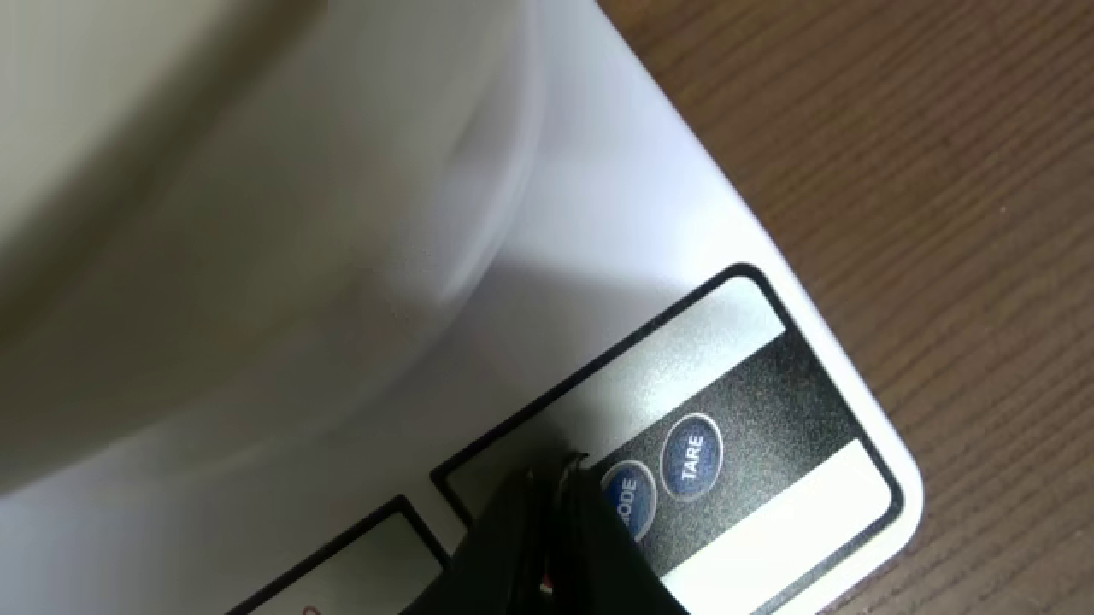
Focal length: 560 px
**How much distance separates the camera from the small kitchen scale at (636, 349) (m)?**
0.096

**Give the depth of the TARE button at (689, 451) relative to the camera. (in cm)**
9.6

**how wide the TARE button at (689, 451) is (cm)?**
1.1

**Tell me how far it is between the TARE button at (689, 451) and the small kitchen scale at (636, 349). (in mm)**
20

